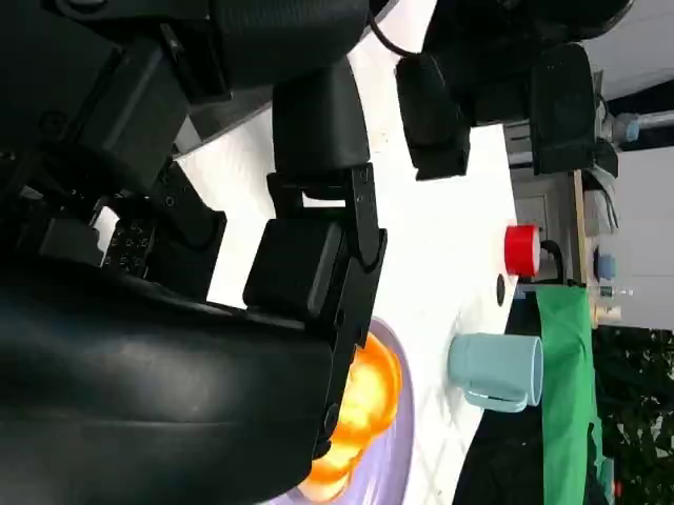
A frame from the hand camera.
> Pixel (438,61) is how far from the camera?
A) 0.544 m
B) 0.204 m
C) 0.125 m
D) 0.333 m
B)
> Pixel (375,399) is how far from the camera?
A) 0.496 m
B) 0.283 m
B)
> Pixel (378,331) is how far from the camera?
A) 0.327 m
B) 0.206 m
A)
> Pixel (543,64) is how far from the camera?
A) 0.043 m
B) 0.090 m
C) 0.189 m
C)
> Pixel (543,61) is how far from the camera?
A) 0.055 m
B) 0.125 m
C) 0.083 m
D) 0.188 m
D)
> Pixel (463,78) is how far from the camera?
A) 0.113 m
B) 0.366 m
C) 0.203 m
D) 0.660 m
C)
